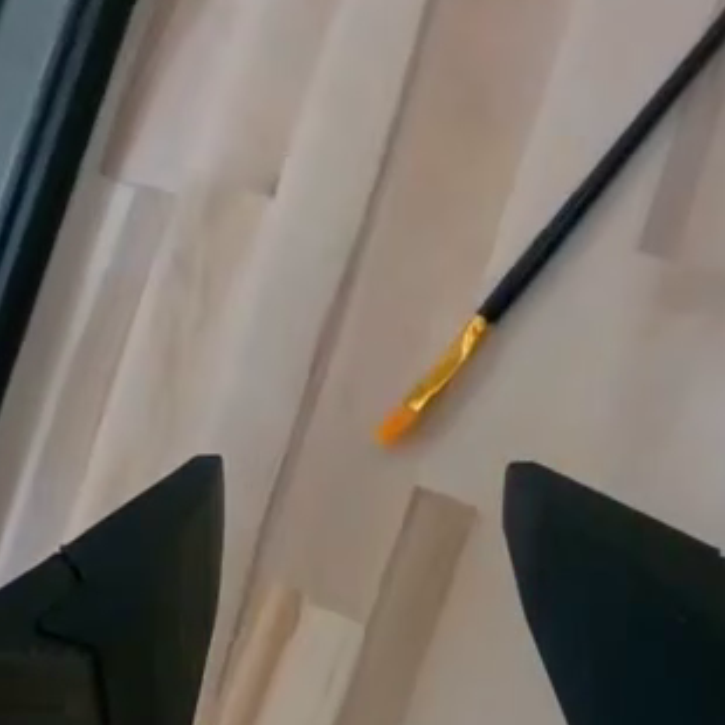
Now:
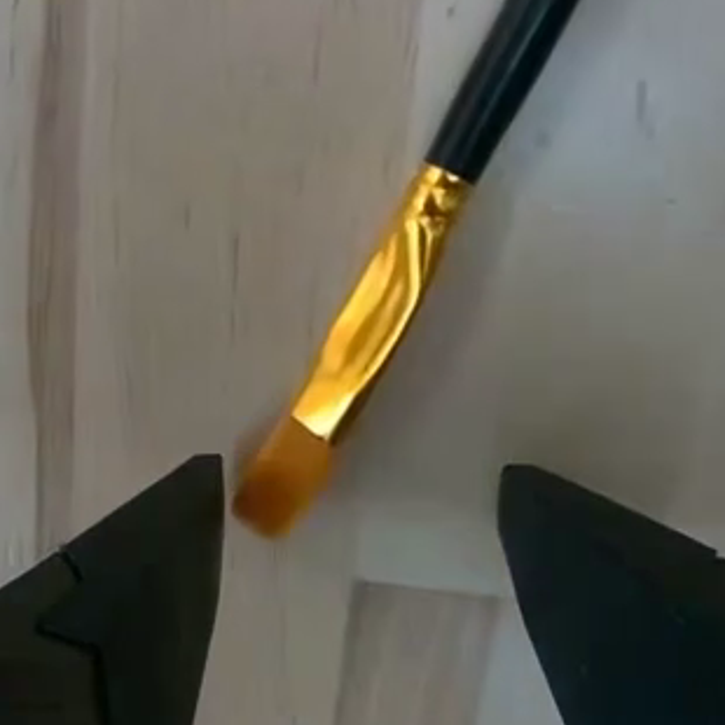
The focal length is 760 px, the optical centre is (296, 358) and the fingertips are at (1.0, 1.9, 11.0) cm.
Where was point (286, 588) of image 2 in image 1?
[380, 481]
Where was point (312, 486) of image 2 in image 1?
[407, 432]
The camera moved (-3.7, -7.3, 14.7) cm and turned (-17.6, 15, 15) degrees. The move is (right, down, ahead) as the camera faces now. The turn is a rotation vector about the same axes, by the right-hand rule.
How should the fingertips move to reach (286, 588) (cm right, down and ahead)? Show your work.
In image 1: (380, 481)
Lens distortion: small
Corrected for the turn = (380, 481) rotated by (17.6, -15, -15) degrees = (179, 247)
Parallax in y = 247 − 588 = -341 px
Pixels from centre = 247 − 358 = -111 px
Depth = (focal length × move down − pixels from centre × move ahead) ÷ parallax = (760 × (-7.3) − (-111) × 14.7) ÷ (-341) = (-5548 − (-1631.7)) ÷ (-341) = -3916.3 ÷ (-341) = 11.5 cm
Right of the camera = (x − centre x) × depth ÷ focal length = (286 − 296) × 11.5 ÷ 760 = -0.2 cm
Down from the camera = (y − centre y) × depth ÷ focal length = (588 − 358) × 11.5 ÷ 760 = 3.5 cm
From the fingertips = (right, down, depth) − fingertips = (-0.2, 3.5, 11.5) − (1.0, 1.9, 11.0) = (-1.2, 1.6, 0.5) cm
Is that point where the fingertips would close? maybe
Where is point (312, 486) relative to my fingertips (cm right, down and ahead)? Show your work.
In image 1: (407, 432)
Lens distortion: small
Corrected for the turn = (407, 432) rotated by (17.6, -15, -15) degrees = (192, 192)
Parallax in y = 192 − 486 = -294 px
Pixels from centre = 192 − 358 = -166 px
Depth = (focal length × move down − pixels from centre × move ahead) ÷ parallax = (760 × (-7.3) − (-166) × 14.7) ÷ (-294) = (-5548 − (-2440.2)) ÷ (-294) = -3107.8 ÷ (-294) = 10.6 cm
Right of the camera = (x − centre x) × depth ÷ focal length = (312 − 296) × 10.6 ÷ 760 = 0.2 cm
Down from the camera = (y − centre y) × depth ÷ focal length = (486 − 358) × 10.6 ÷ 760 = 1.8 cm
From the fingertips = (right, down, depth) − fingertips = (0.2, 1.8, 10.6) − (1.0, 1.9, 11.0) = (-0.8, -0.1, -0.4) cm
Is that point where the fingertips would close? yes
